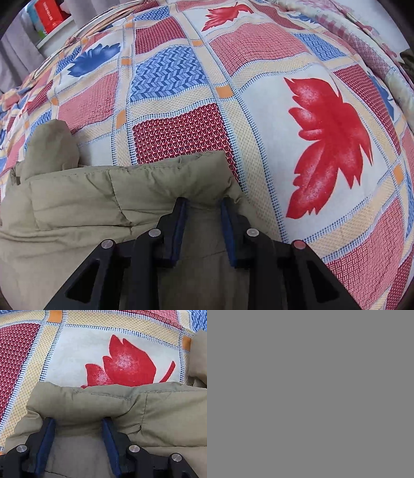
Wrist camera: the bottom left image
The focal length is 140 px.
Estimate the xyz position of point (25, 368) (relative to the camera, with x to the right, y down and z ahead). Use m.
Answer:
(-0.079, -0.026, 0.132)

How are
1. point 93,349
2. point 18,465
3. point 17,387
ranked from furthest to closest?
1. point 93,349
2. point 17,387
3. point 18,465

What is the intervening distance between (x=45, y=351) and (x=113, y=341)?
2.86 inches

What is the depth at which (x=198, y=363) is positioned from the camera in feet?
0.416

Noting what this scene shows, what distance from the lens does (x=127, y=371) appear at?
0.144 m

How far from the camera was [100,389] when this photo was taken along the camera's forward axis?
12.4 centimetres

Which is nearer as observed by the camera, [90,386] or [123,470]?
[123,470]

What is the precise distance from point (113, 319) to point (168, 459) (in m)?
0.146

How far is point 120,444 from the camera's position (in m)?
0.088

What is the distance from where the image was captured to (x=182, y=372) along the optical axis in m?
0.148

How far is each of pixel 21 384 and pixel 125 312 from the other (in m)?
0.137

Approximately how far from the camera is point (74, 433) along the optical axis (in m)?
0.127

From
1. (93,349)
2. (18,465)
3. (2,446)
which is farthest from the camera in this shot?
(93,349)

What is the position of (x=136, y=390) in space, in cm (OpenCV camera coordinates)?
(2.9, -0.3, 12.3)

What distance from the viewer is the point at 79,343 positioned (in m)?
0.145

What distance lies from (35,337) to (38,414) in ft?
0.297

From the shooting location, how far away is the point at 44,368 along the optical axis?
0.134 m

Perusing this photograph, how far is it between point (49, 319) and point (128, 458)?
16.8 centimetres

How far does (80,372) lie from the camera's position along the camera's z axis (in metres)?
0.137

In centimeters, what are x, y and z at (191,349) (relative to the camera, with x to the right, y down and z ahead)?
(10.8, -5.0, 14.5)

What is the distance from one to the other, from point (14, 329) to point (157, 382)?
0.597ft

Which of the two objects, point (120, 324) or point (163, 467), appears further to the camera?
point (120, 324)

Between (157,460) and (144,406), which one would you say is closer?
(157,460)
